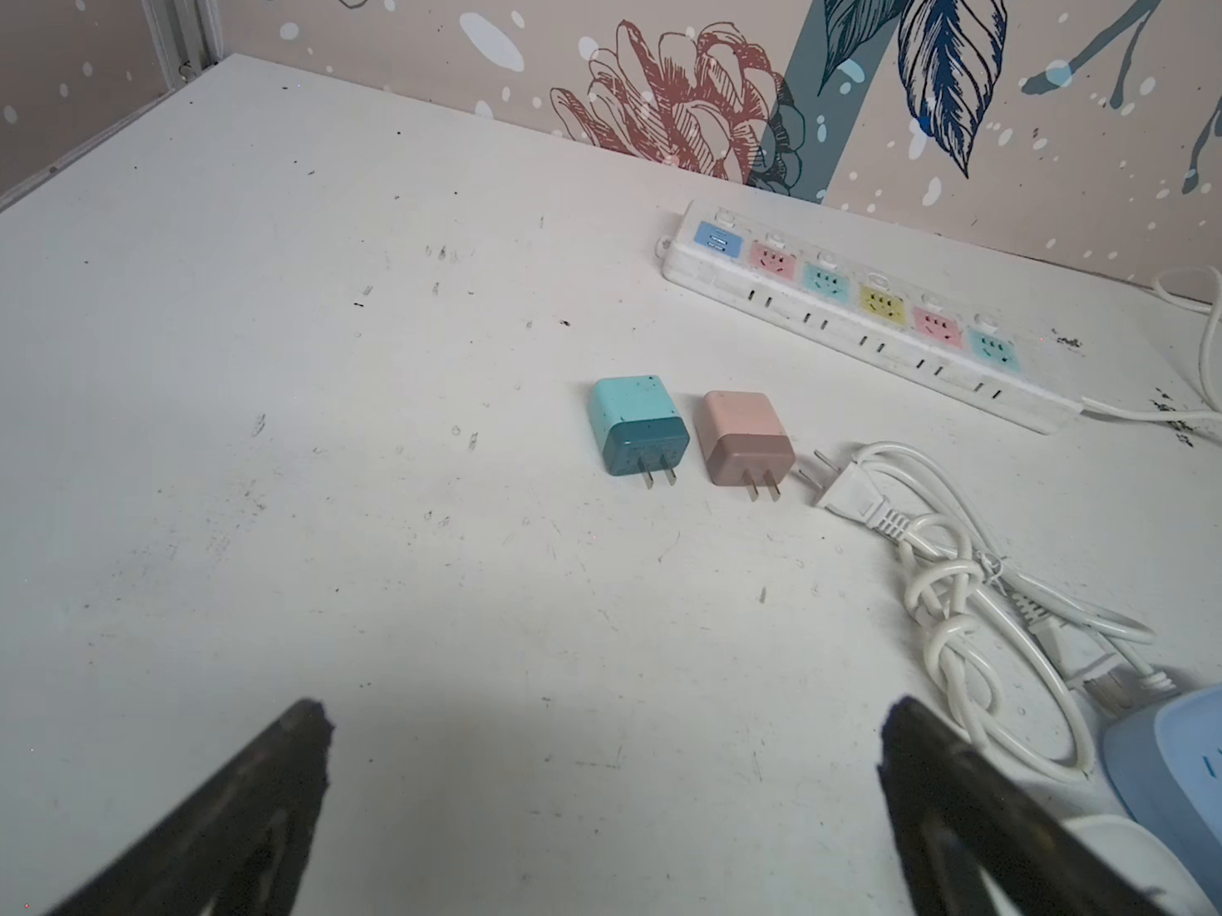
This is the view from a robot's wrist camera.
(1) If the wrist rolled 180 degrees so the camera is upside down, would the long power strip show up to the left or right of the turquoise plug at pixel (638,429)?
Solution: left
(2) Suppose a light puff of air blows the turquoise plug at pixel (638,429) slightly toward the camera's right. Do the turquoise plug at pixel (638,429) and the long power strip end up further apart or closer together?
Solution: closer together
